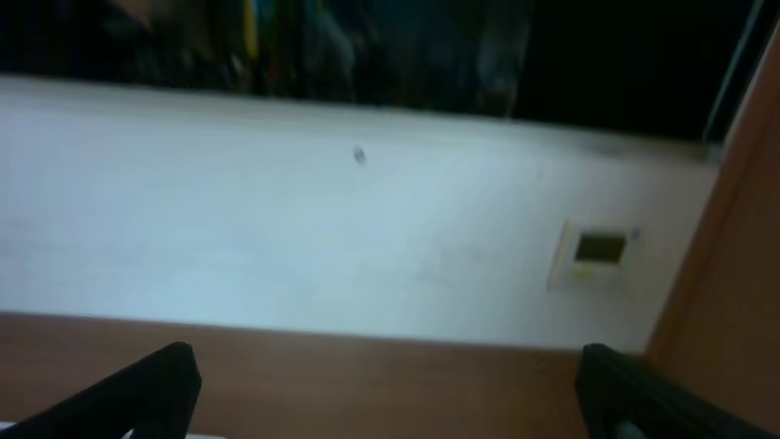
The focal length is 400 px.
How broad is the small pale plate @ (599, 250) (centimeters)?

13.5

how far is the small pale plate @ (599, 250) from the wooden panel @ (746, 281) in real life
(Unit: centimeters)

19.0

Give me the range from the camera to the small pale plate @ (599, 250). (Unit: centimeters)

65.1

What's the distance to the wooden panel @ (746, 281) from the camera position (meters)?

0.560

